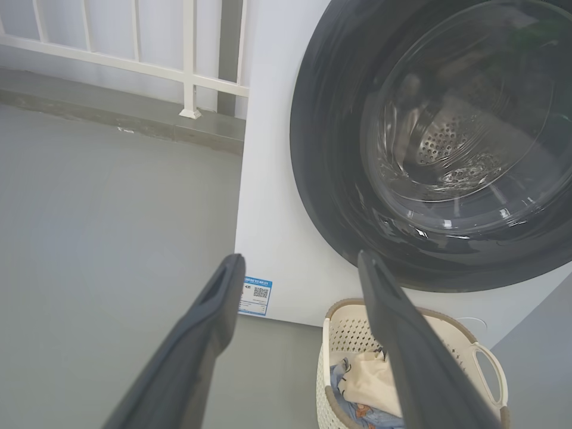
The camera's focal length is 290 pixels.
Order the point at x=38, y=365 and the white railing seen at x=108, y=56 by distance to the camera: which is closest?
point at x=38, y=365
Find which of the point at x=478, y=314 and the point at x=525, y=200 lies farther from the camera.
point at x=478, y=314
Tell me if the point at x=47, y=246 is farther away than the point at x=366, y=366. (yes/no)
Yes
